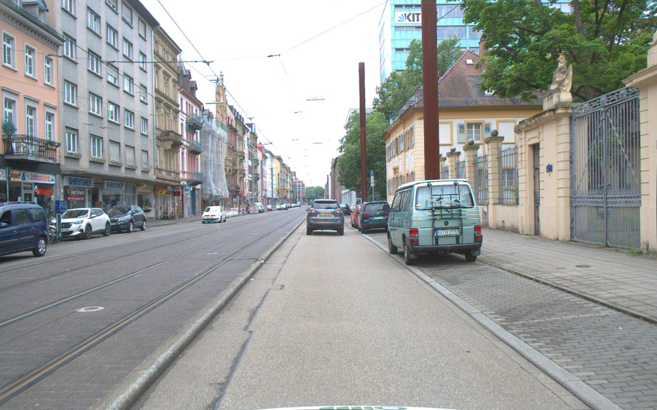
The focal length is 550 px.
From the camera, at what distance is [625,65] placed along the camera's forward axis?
18447 millimetres

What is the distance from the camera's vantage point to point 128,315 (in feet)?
23.1

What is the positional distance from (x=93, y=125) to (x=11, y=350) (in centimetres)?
3814

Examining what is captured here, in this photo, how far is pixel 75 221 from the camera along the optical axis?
27.0 meters

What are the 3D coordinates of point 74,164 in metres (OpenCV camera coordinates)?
(-17.23, -2.33, 36.67)

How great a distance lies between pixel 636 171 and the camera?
13.4m

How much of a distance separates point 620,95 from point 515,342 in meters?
10.2

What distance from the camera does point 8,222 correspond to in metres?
16.4

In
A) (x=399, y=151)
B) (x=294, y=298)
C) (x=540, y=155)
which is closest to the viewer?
(x=294, y=298)

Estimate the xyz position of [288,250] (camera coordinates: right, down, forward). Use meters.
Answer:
(-1.47, 1.52, 18.00)

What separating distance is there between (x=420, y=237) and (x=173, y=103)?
53.8 meters

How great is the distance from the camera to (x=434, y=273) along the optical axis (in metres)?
12.1

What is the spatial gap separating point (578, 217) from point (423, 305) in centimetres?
1020

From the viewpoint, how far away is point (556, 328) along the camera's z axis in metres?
6.75

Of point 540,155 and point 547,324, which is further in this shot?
point 540,155

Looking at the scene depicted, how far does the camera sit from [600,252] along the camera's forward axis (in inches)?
532

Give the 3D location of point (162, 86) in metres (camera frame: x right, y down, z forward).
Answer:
(-18.08, -11.55, 58.17)

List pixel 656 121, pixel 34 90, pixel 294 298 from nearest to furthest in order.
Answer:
1. pixel 294 298
2. pixel 656 121
3. pixel 34 90

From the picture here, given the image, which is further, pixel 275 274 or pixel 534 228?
pixel 534 228

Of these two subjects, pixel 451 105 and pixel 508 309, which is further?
pixel 451 105

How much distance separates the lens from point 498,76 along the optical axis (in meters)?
23.7

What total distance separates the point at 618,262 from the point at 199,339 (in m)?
9.10

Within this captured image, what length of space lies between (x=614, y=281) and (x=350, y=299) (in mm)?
4450
